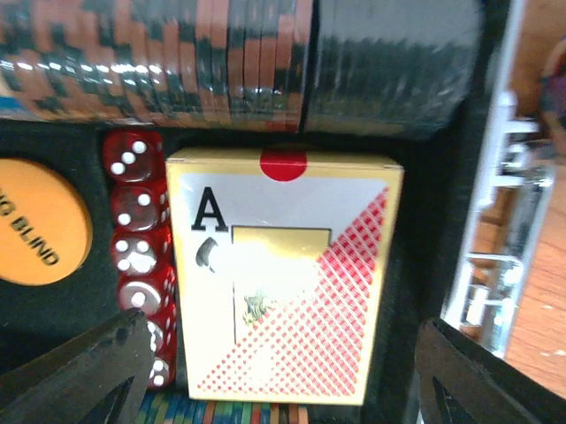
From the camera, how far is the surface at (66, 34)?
Around 7.4 cm.
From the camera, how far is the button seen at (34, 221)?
Around 12.3 cm.
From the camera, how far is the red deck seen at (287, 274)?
Around 10.7 cm.
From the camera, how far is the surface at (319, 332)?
Around 11.5 cm.
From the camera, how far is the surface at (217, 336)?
Around 11.6 cm.
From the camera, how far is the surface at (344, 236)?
Around 10.3 cm.
